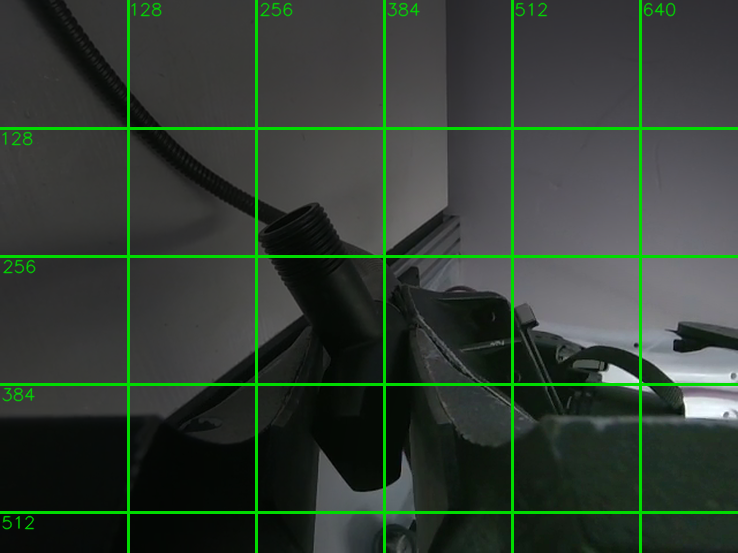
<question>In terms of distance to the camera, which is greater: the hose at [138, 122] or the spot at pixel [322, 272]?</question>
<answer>hose at [138, 122]</answer>
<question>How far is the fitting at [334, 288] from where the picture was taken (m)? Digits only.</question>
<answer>0.129</answer>
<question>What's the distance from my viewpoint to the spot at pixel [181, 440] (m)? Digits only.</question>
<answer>0.043</answer>
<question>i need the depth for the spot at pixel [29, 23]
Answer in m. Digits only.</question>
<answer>0.221</answer>
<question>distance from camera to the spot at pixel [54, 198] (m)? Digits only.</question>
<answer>0.242</answer>
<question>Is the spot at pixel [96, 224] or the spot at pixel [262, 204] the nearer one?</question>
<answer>spot at pixel [96, 224]</answer>
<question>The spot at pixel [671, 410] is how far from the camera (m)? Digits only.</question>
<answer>0.258</answer>
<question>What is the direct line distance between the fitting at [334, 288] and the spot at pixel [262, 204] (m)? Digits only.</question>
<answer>0.234</answer>
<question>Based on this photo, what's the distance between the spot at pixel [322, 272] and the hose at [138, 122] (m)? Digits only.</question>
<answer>0.211</answer>
